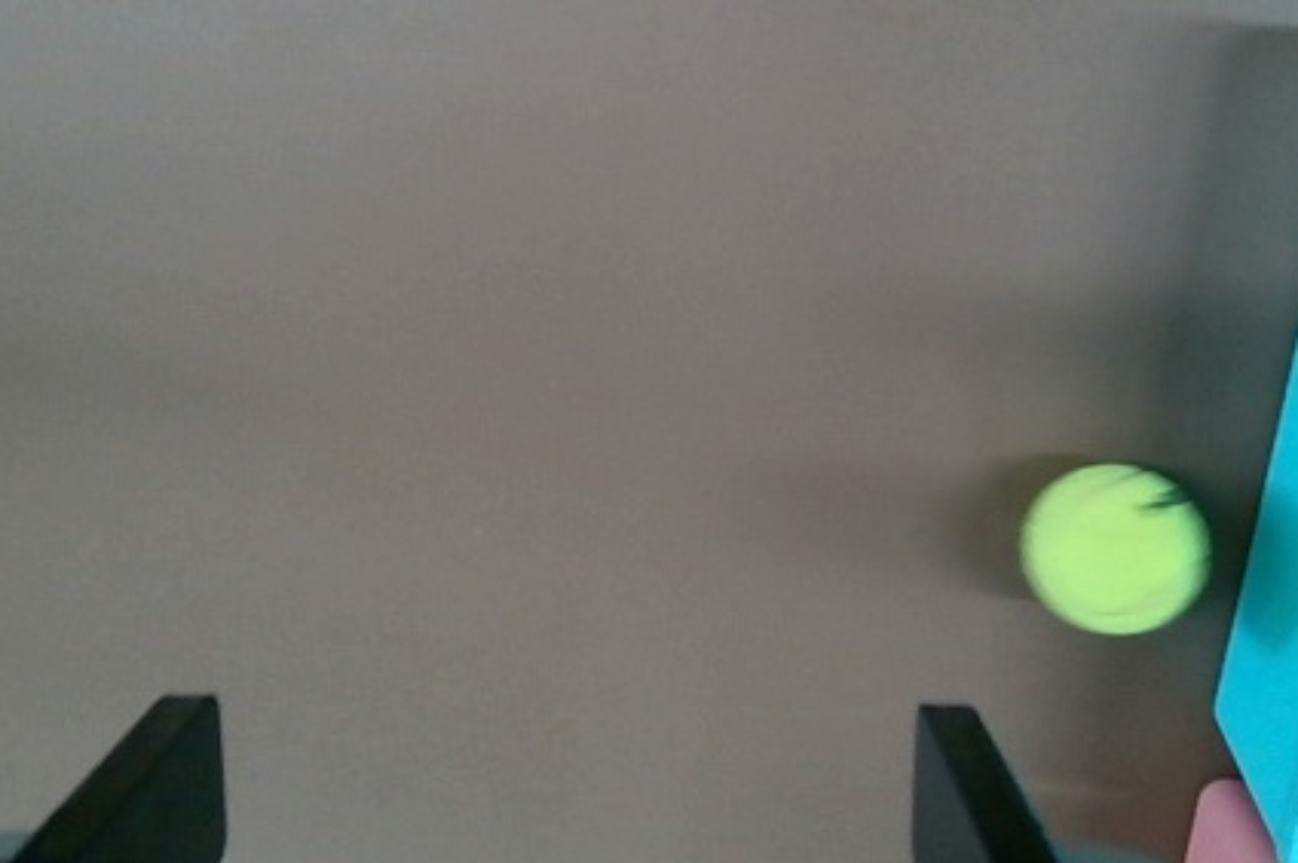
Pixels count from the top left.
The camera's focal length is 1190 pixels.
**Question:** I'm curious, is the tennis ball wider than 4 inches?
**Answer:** no

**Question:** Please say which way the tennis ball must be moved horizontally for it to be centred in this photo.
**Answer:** left

